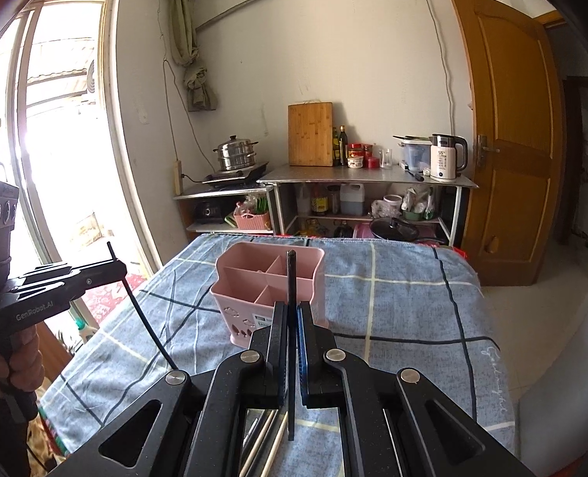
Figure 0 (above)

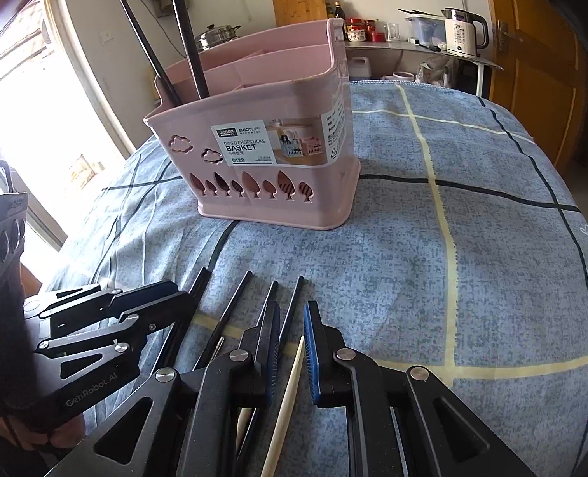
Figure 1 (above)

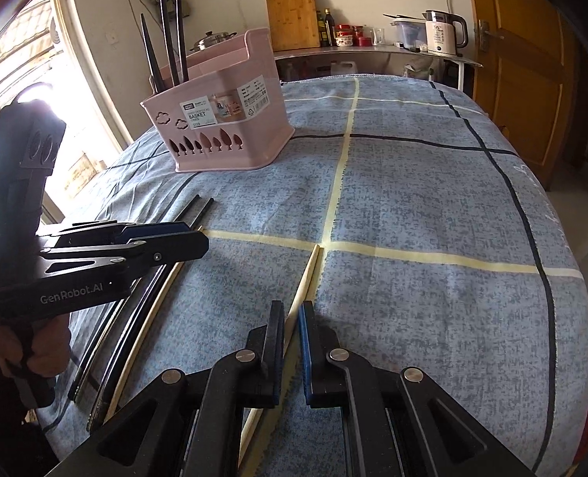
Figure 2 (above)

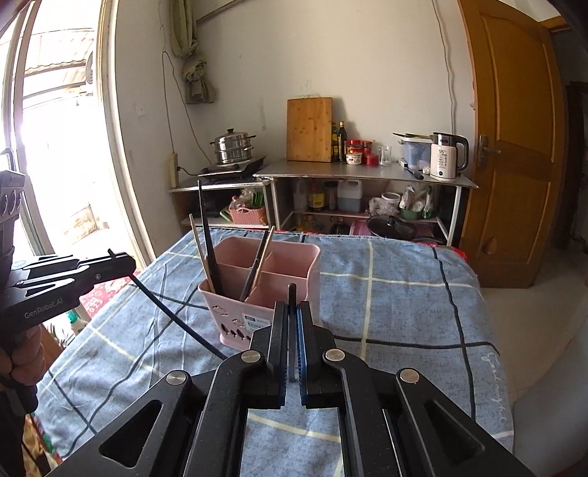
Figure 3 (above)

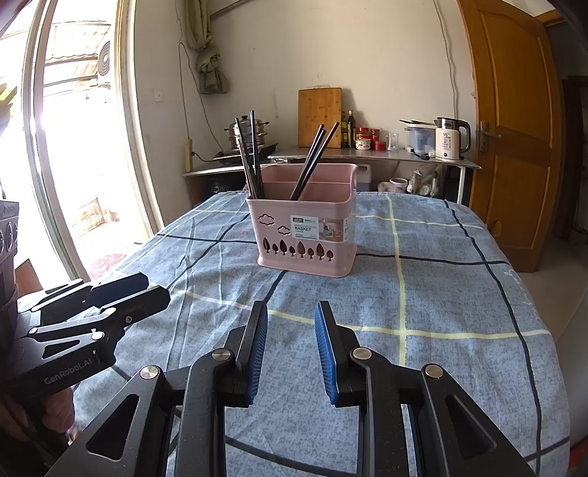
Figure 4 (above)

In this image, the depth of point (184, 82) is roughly 1.29 m.
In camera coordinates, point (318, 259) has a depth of 0.33 m.
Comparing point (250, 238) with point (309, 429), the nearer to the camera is point (309, 429).
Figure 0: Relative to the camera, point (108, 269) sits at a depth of 0.15 m.
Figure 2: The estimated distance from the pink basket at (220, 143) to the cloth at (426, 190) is 0.20 m.
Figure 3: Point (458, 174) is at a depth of 1.03 m.
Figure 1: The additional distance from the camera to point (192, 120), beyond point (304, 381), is 0.02 m.
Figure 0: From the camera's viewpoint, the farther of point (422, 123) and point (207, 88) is point (207, 88).
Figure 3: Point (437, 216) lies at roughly 1.35 m from the camera.
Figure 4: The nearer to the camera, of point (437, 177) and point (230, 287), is point (230, 287).
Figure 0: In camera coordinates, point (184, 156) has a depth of 1.50 m.
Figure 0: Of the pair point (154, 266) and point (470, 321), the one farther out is point (154, 266).
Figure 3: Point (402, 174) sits 1.11 m from the camera.
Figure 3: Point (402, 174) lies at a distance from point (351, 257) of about 0.82 m.
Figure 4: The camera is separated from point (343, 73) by 1.33 m.
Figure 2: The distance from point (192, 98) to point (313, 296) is 0.21 m.
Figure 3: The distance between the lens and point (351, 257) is 0.51 m.
